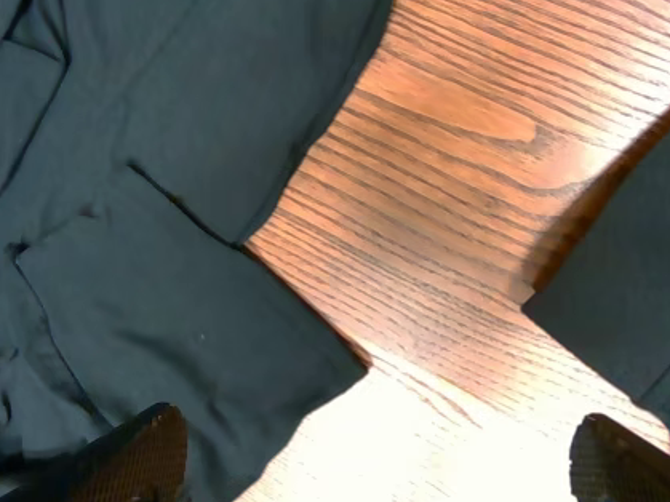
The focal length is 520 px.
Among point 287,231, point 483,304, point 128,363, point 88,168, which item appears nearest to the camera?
point 483,304

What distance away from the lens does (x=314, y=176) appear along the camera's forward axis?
23.9cm

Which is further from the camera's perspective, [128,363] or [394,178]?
[128,363]

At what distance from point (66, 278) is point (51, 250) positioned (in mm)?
17

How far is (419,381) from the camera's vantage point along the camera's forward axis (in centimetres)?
24.6

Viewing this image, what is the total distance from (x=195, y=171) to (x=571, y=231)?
0.557 ft

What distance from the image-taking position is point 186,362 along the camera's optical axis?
285 millimetres

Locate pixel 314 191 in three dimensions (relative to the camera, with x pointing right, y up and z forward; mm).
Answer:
(-9, 27, 241)

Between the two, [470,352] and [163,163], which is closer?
[470,352]

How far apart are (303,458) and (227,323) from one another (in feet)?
0.27

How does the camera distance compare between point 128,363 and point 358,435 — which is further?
point 128,363

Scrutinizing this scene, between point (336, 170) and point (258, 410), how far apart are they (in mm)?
133

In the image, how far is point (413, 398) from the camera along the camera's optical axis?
24.9 centimetres

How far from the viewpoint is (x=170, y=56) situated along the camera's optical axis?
0.24 metres

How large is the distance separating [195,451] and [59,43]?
22.3 centimetres

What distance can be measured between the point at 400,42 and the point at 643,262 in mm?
128

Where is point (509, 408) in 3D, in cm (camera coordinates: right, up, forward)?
(8.0, -7.3, 23.3)

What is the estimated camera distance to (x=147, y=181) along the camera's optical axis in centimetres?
26.1

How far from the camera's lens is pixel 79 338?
0.982 ft

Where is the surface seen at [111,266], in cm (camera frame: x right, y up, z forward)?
(-11.5, -0.8, 28.1)

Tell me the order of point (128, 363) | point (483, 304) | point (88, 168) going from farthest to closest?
point (128, 363), point (88, 168), point (483, 304)

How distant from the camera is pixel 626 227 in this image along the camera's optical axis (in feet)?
0.60

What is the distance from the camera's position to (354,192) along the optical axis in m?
0.23
